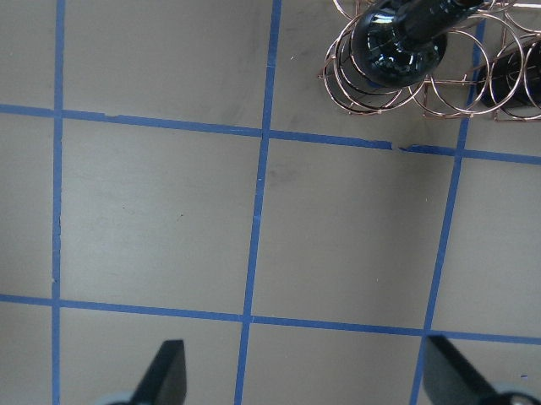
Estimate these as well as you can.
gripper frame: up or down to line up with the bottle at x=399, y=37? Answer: up
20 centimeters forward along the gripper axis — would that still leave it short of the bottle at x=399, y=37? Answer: no
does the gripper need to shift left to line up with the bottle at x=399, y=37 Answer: no
